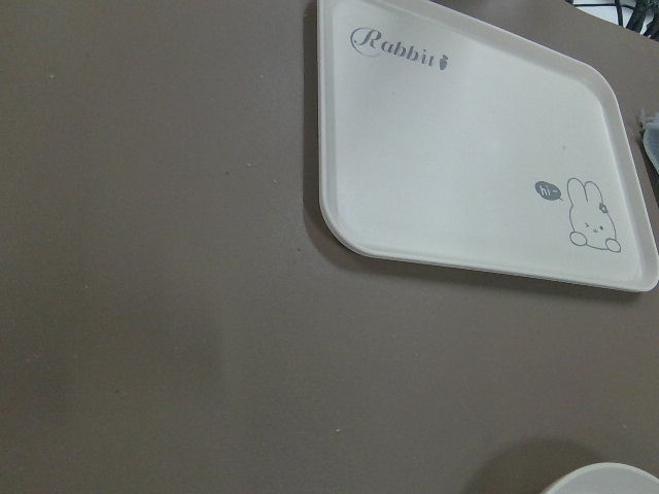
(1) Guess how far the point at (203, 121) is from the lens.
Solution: 10.8 inches
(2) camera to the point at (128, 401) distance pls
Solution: 8.4 inches
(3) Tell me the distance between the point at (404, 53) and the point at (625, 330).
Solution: 10.8 inches
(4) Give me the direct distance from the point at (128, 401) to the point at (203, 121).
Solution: 6.1 inches
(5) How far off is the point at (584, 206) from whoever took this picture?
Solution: 15.6 inches
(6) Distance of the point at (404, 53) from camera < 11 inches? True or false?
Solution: false
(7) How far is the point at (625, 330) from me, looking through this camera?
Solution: 14.6 inches
